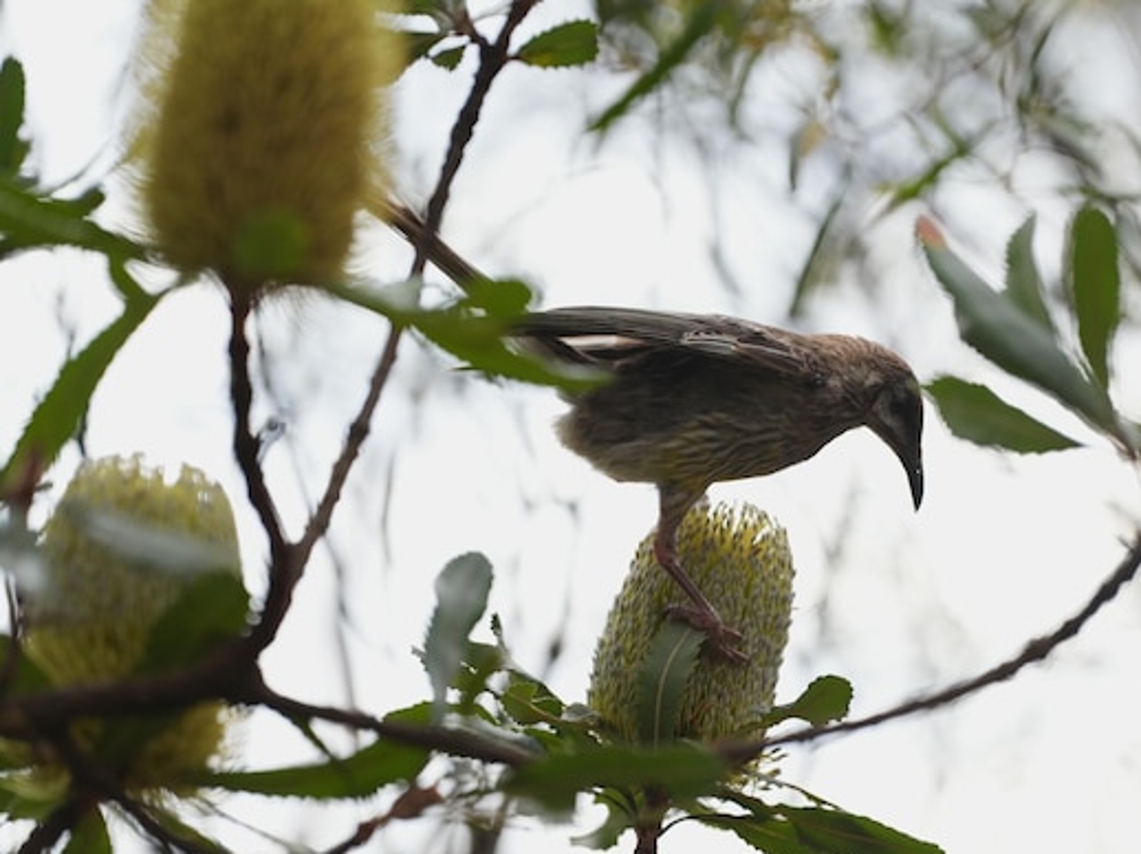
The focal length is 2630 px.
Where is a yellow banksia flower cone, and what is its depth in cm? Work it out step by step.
Pixel: (131, 597)
Edge pixels: (126, 461), (135, 786)
Span in the image = √((135 − 126)² + (786 − 461)²) = 325 px
Actual span ≈ 10.1 cm
Distance from the camera = focal length × actual span ÷ span in the image = 2630 × 10.1 ÷ 325 = 81.7 cm
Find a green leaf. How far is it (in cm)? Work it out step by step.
Pixel: (465, 331)
Edge pixels: (331, 287), (595, 381)
Span in the image = √((595 − 331)² + (381 − 287)²) = 280 px
Actual span ≈ 7.8 cm
Distance from the camera = focal length × actual span ÷ span in the image = 2630 × 7.8 ÷ 280 = 73.3 cm
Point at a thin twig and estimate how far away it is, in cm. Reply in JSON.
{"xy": [1062, 630], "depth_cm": 86.8}
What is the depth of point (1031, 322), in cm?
87.8
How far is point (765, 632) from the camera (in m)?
1.237
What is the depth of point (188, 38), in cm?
74.1
